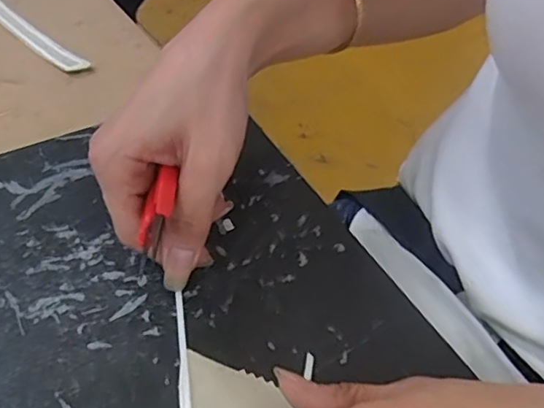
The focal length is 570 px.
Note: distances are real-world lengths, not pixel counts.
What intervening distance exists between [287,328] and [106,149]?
0.120 metres

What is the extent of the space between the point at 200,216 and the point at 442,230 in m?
0.140

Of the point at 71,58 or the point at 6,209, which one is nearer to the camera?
the point at 6,209

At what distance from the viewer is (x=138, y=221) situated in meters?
0.262

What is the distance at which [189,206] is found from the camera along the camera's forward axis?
25.5cm

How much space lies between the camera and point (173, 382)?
0.249 m

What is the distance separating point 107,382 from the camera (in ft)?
0.797

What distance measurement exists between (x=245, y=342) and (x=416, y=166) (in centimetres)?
17.0

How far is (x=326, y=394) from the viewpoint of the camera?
23.5cm

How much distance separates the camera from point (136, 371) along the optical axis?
249 millimetres

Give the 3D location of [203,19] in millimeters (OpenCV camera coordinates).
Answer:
(-34, -87, 273)

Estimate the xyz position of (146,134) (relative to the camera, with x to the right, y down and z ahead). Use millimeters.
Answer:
(-56, -31, 248)

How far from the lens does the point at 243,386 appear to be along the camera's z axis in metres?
0.255

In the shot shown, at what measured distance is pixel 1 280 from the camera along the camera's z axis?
0.263 metres

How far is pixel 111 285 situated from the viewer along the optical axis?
275 millimetres

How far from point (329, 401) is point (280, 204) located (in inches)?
4.95

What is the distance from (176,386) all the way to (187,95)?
0.421 ft

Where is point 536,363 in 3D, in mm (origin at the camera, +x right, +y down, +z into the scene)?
(120, 76, 303)

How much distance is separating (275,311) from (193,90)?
0.112m
